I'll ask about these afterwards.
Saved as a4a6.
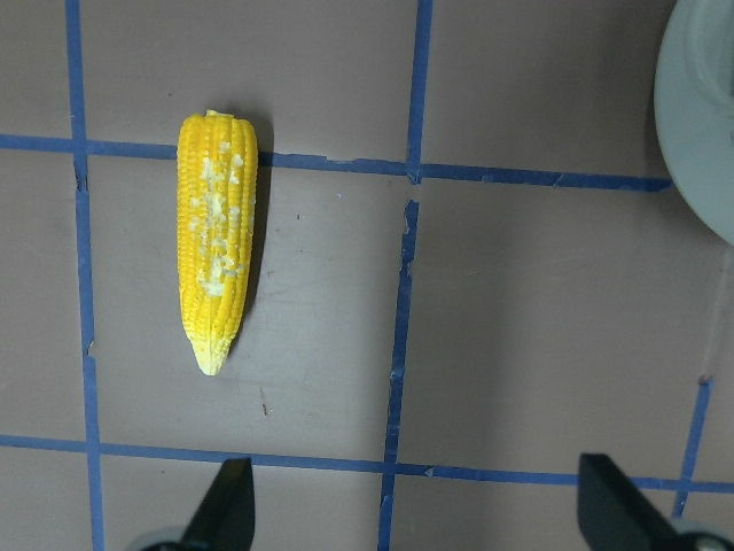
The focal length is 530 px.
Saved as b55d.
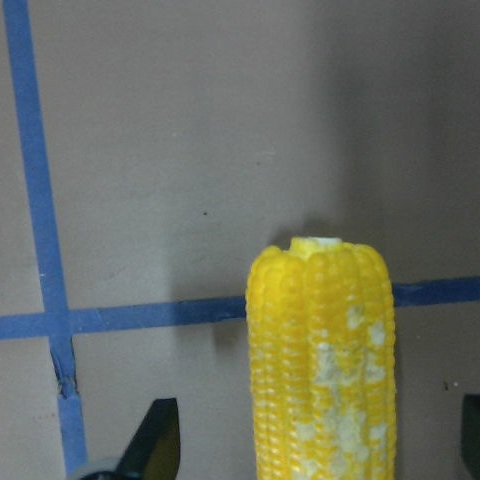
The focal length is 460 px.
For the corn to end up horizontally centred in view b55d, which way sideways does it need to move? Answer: Left
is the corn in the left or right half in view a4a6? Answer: Left
